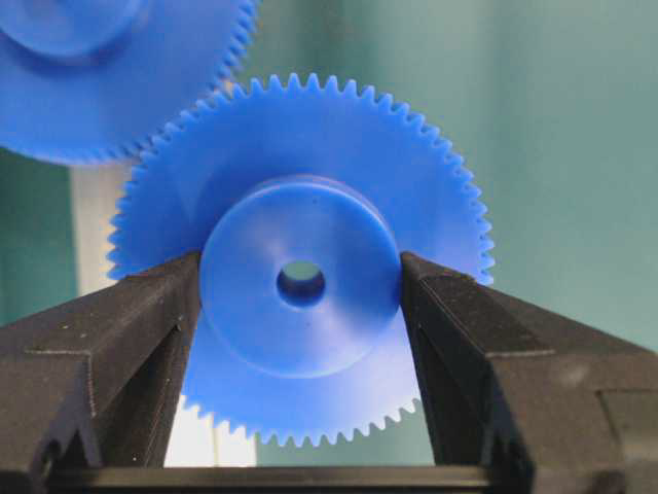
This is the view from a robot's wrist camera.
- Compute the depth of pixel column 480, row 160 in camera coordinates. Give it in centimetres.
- about 26.2 centimetres
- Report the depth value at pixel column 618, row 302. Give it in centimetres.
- about 25.2 centimetres
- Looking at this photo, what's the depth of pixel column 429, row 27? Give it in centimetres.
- about 27.0 centimetres
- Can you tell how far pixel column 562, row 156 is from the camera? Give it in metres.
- about 0.261 metres
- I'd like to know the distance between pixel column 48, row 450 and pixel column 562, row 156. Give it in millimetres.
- about 232 millimetres
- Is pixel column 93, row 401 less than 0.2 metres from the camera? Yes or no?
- yes
